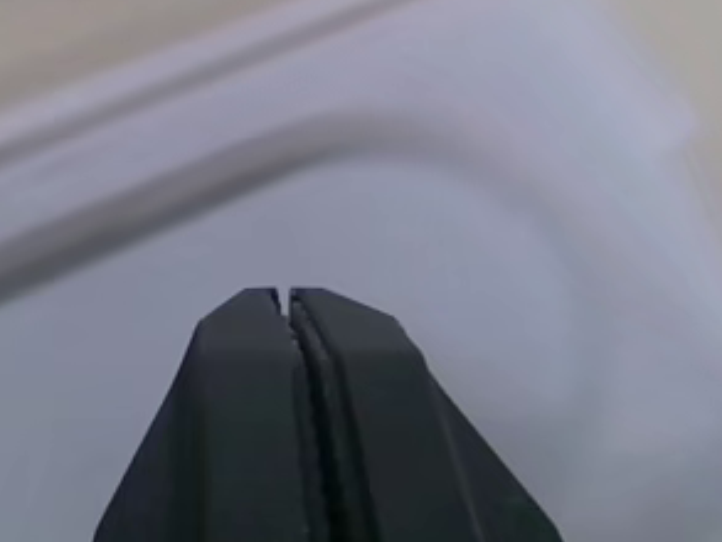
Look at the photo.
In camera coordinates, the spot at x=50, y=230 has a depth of one hundred twenty-two millimetres.
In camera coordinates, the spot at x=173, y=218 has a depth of one hundred thirty millimetres.
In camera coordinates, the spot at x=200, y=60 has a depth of one hundred forty-five millimetres.
